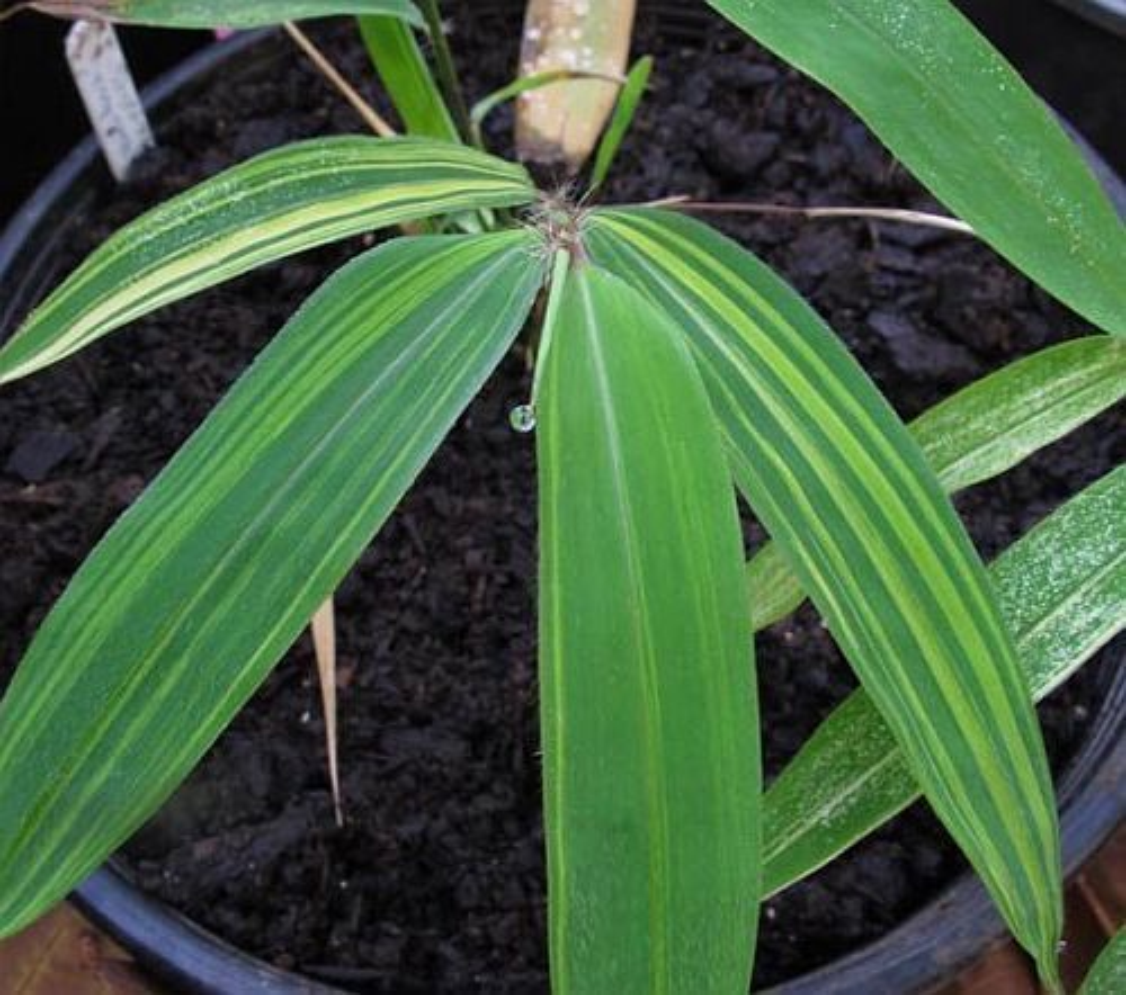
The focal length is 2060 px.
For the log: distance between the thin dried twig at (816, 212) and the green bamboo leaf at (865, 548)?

around 18.1 cm

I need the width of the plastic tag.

around 1.6 cm

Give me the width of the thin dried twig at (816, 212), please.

around 0.3 cm

